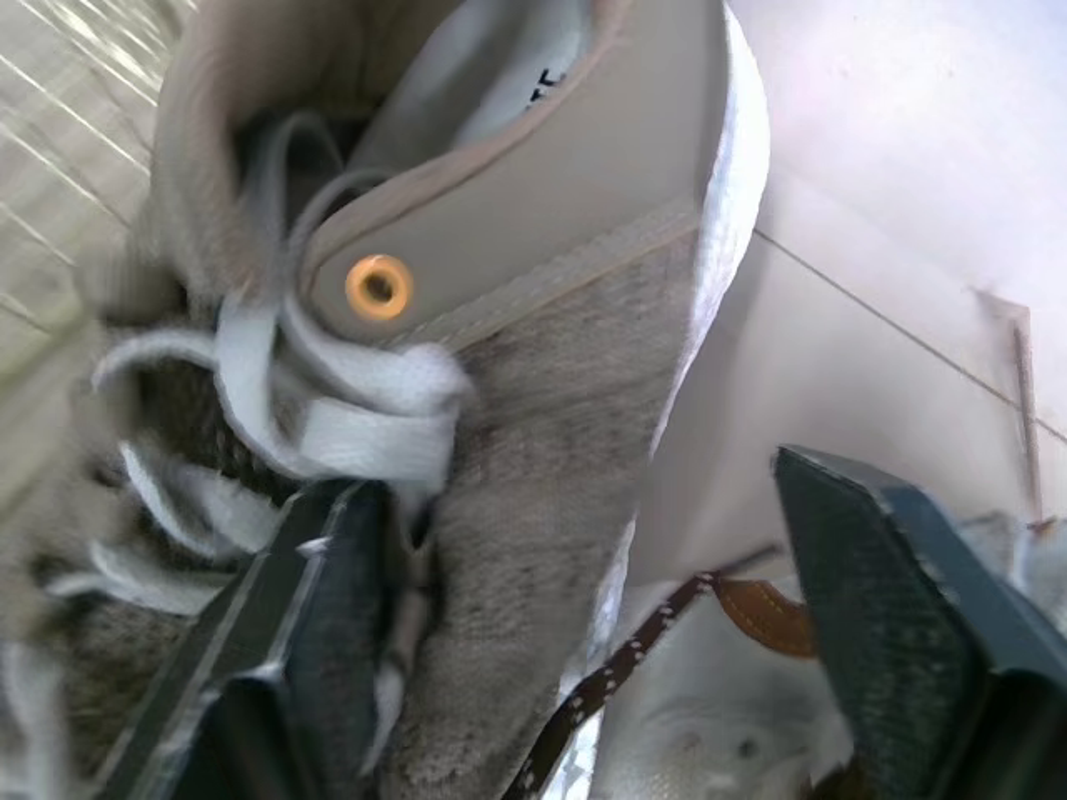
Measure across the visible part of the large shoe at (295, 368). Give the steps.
Actual size ≈ 7.5 cm
Edges: (84, 288), (634, 498)
Apparent size = √((634 − 84)² + (498 − 288)²) = 589 px
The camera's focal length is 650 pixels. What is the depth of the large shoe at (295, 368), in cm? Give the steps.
Depth = focal length × actual size / apparent size = 650 × 7.5 / 589 = 8.3 cm
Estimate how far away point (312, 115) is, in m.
0.088
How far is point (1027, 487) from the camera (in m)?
0.148
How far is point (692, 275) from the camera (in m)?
0.088
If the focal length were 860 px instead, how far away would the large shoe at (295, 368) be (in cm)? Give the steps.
Depth = focal length × actual size / apparent size = 860 × 7.5 / 589 = 11.0 cm
